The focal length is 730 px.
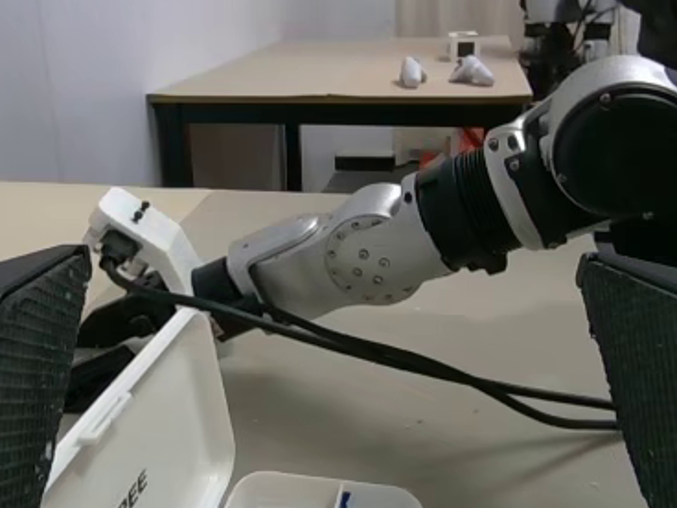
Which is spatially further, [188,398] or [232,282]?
[232,282]

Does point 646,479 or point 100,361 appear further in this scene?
point 100,361

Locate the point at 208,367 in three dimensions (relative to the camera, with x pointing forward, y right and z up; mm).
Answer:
(314, -57, -49)

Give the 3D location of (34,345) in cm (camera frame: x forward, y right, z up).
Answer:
(8.0, -3.5, -1.0)

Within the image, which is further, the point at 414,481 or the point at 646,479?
the point at 414,481

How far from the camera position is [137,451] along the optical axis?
0.850 ft

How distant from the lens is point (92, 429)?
0.228m

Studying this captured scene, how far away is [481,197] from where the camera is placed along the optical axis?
34.8 cm

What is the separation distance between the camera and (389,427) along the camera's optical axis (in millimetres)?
392

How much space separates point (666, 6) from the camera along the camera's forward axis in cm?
85.7

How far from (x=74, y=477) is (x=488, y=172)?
0.223 m

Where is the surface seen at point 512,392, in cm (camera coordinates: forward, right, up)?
(40.1, 9.3, -7.5)

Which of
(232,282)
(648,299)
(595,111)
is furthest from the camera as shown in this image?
(232,282)

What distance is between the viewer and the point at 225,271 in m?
0.412

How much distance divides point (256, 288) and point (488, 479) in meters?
0.155

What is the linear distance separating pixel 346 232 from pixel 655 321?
290 millimetres

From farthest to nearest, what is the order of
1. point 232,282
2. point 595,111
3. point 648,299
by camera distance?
point 232,282 → point 595,111 → point 648,299

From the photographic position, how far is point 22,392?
0.077 meters

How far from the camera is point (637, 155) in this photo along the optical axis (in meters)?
0.300

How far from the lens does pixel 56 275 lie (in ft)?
0.287

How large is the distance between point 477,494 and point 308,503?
81 millimetres

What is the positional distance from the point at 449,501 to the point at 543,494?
45 mm

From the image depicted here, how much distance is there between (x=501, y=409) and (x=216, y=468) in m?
0.167
